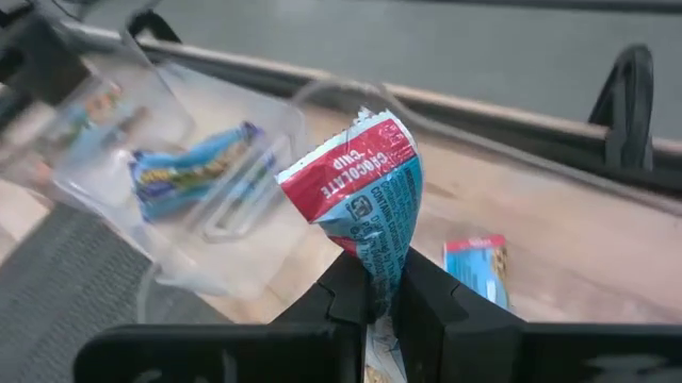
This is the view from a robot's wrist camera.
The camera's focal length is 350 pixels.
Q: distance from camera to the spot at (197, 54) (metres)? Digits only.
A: 0.438
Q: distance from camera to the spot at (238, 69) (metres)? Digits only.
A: 0.403
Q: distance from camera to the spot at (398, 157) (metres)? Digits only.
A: 0.077
